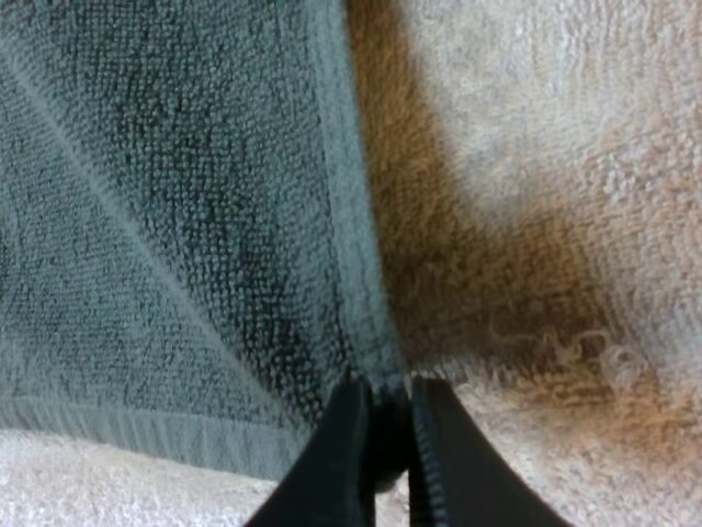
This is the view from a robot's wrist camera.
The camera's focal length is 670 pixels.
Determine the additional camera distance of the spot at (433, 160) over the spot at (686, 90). 0.9 in.
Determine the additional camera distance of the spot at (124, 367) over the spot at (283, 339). 1.2 in.
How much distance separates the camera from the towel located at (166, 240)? 6.2 in.
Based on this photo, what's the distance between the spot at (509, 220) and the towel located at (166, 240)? 3.2 in.
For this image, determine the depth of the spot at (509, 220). 6.3 in.
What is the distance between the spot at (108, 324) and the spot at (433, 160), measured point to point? 3.7 in.
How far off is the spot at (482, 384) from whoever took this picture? 6.5 in.
